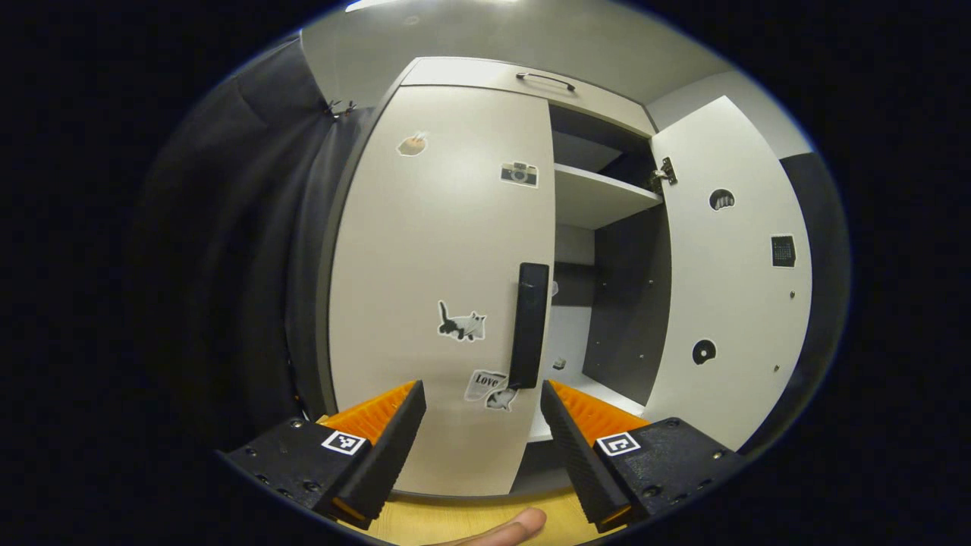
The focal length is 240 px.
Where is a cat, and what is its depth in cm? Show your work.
Location: (466, 327)
Edges: (441, 317), (483, 331)
Apparent span = sqrt((483 - 441)**2 + (331 - 317)**2) = 44 px
True span ~ 4.5 cm
Depth = focal length * true span / apparent span = 240 * 4.5 / 44 = 24.5 cm
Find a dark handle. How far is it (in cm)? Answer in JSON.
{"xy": [534, 271], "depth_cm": 21.6}
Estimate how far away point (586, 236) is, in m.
0.579
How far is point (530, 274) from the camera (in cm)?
21.6
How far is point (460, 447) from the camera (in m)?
0.234
